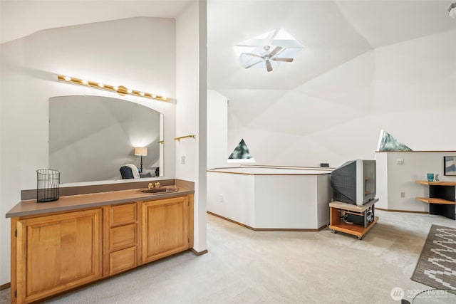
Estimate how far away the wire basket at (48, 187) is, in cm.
205.9
